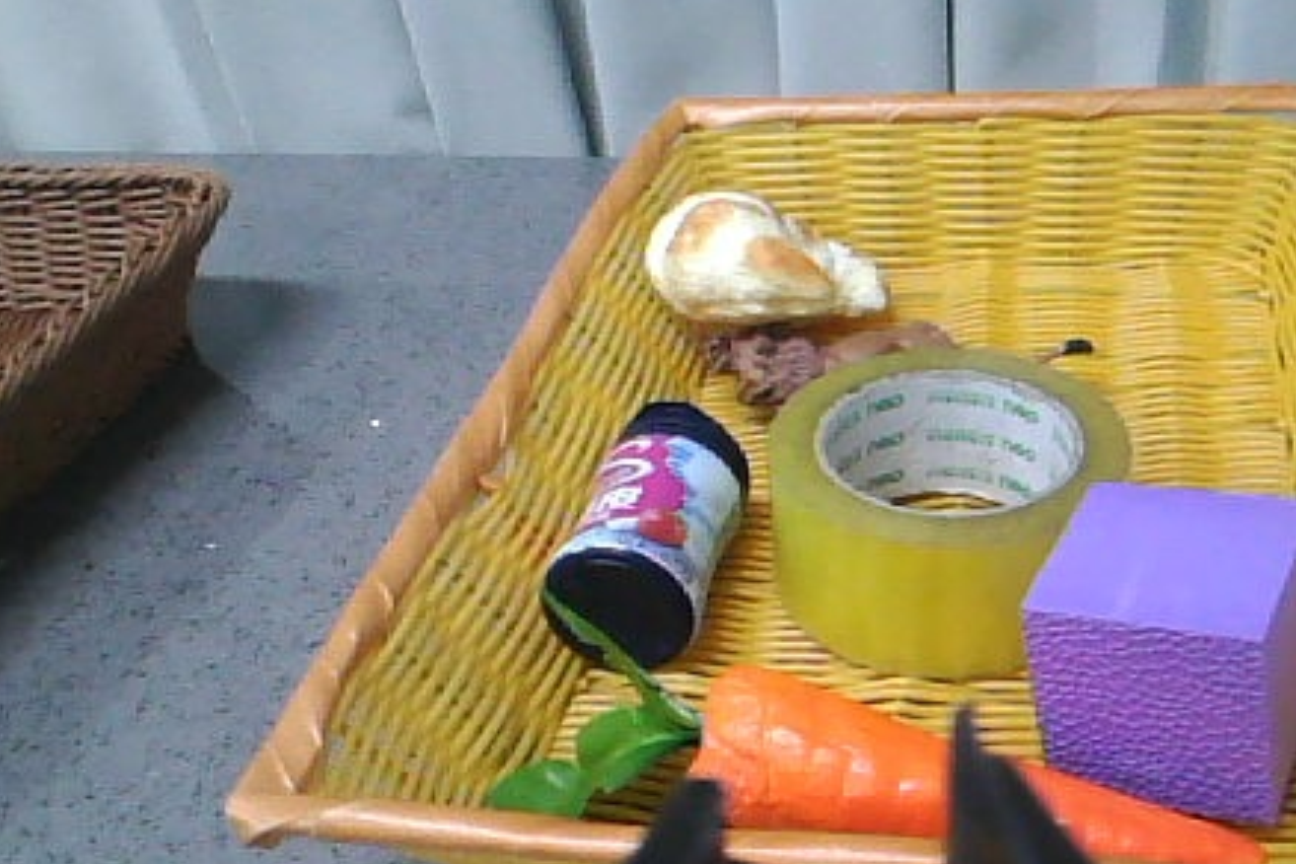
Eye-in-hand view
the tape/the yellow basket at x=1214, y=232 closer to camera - the tape
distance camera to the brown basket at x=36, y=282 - 65 centimetres
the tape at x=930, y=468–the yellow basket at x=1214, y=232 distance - 19 centimetres
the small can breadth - 4 centimetres
